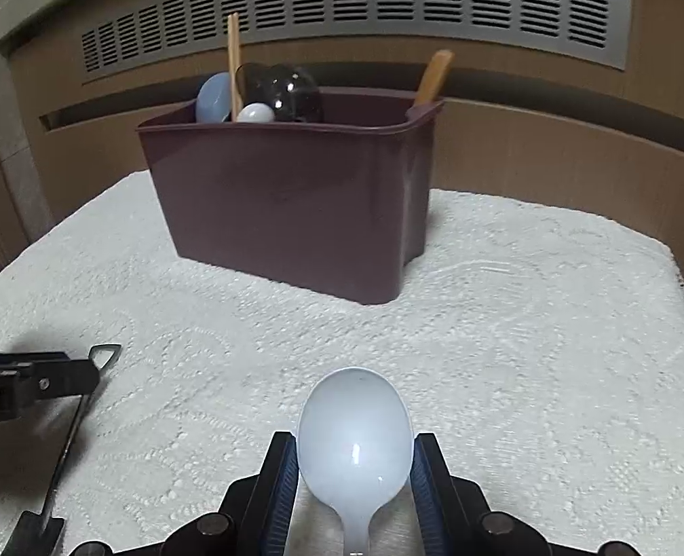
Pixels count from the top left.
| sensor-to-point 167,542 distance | 6.5 centimeters. |
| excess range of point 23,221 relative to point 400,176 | 35.4 centimeters. |
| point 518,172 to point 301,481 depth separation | 17.2 centimeters. |
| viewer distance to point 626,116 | 26.1 centimeters. |
